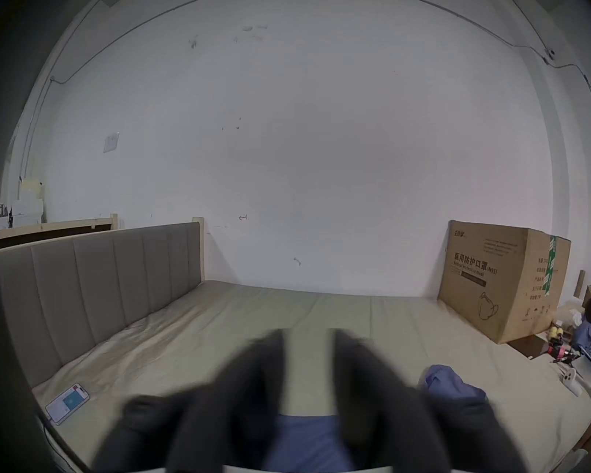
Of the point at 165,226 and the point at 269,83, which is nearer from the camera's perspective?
the point at 165,226

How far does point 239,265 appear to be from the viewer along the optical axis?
1.21m

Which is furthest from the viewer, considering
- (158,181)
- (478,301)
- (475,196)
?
(158,181)

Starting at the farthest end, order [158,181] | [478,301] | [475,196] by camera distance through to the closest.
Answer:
[158,181] → [475,196] → [478,301]

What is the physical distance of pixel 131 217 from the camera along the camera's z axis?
126.8 cm

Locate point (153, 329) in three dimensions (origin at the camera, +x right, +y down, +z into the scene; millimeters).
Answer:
(-529, 338, 601)

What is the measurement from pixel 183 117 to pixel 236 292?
1.21m

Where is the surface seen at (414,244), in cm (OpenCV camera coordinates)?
(70.1, 4.8, 109.5)

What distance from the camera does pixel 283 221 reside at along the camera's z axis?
45.67 inches

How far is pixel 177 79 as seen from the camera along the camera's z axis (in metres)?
1.12

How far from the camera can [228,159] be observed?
115.3cm

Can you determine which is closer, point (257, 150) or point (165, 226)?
point (165, 226)

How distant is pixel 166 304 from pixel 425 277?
1.45 metres

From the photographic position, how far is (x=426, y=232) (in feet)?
3.54

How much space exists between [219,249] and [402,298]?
113.6 cm

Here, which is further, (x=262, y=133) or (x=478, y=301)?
(x=262, y=133)

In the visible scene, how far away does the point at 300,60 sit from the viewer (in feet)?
3.39

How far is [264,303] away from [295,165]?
75.1cm

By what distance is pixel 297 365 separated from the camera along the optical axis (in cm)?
53.6

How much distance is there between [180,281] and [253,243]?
462mm

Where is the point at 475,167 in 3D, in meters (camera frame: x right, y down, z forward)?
(1.190, -0.471, 0.977)

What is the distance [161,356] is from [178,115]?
1.45 metres

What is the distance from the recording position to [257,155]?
1134mm
